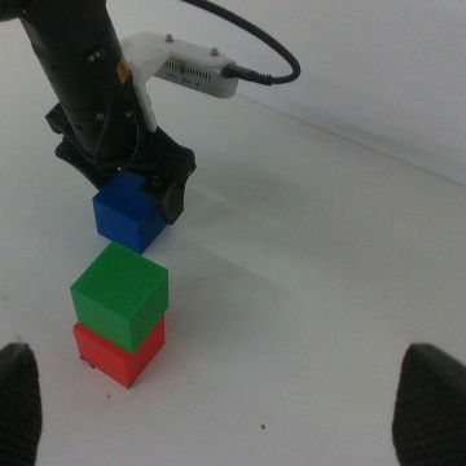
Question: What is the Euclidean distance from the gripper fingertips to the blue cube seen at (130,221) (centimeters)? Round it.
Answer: About 39 centimeters.

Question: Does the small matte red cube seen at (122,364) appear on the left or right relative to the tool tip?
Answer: Left, that's it.

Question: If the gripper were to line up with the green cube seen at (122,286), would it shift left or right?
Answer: left

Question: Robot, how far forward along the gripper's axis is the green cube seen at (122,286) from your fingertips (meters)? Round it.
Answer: Roughly 0.26 meters ahead of the tips.

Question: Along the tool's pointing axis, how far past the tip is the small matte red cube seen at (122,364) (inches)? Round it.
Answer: Roughly 11 inches ahead of the tips.

